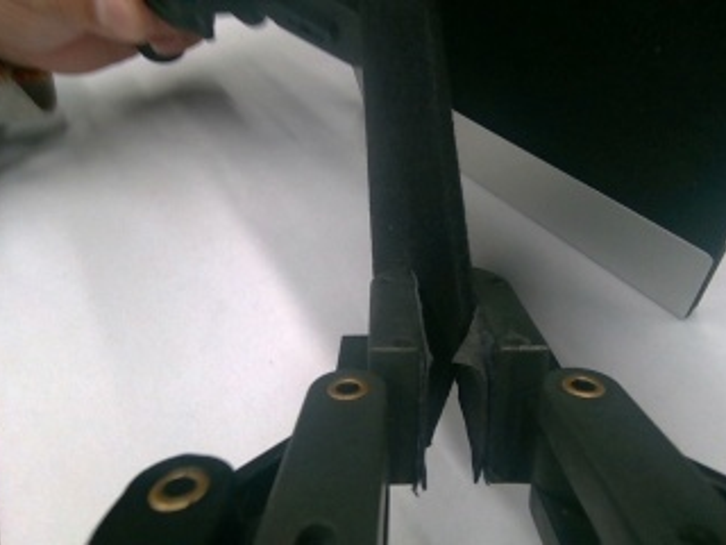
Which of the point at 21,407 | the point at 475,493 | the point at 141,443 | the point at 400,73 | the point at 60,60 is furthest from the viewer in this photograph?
the point at 60,60

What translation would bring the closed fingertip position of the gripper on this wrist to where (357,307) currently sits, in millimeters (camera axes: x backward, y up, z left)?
(-48, -3, 17)

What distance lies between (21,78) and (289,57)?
129 millimetres

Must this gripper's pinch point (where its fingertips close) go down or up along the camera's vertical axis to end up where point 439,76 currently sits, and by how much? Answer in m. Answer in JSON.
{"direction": "up", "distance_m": 0.043}

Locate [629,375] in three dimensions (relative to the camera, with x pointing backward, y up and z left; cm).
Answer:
(-12.5, -2.7, -7.0)

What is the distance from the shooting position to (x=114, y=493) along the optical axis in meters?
0.143

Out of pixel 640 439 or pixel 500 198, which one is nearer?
pixel 640 439

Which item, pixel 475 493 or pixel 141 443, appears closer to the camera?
pixel 475 493

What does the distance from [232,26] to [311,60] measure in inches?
3.23

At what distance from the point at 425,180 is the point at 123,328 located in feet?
0.448

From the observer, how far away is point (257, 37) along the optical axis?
0.949ft

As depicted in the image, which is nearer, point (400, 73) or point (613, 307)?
point (400, 73)

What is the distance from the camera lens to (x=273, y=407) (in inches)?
5.76

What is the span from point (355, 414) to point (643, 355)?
9.9 centimetres

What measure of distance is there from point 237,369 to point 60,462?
59 millimetres

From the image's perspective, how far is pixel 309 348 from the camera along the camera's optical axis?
155 millimetres

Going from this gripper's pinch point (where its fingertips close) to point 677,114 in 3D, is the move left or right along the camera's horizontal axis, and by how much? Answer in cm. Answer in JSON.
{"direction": "right", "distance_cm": 5.3}

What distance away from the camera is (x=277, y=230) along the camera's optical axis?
0.190 meters

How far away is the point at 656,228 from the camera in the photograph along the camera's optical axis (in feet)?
0.401

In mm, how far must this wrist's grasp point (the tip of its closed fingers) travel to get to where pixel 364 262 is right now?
62

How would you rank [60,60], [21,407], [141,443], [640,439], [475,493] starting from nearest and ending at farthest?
[640,439]
[475,493]
[141,443]
[21,407]
[60,60]

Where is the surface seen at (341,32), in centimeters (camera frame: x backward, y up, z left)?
(-15.2, 7.4, 0.6)

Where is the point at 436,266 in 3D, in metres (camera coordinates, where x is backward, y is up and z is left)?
(-0.092, 0.001, -0.014)

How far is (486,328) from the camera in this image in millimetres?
80

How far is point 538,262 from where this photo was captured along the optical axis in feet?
0.500

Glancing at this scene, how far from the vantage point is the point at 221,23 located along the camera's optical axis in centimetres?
31.2
